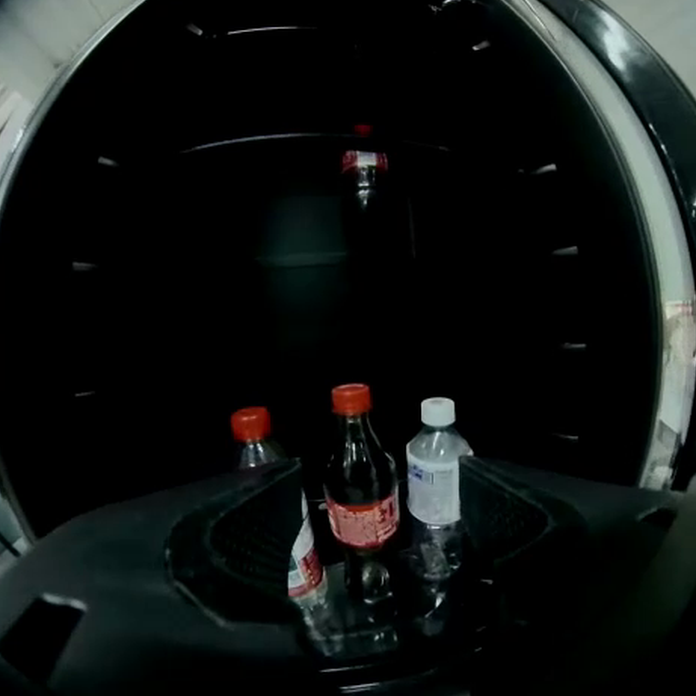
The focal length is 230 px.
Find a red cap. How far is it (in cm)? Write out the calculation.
Location: (352, 397)
Opposite edges: (332, 399), (370, 399)
Apparent size = 370 - 332 = 38 px
Physical size ≈ 2.8 cm
Depth = focal length × physical size / apparent size = 230 × 2.8 / 38 = 16.9 cm
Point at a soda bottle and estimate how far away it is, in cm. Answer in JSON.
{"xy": [363, 480], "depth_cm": 15.0}
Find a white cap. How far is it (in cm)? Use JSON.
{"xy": [437, 411], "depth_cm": 19.6}
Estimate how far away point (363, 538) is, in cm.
15.0
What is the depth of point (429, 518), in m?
0.191
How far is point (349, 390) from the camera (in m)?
0.165
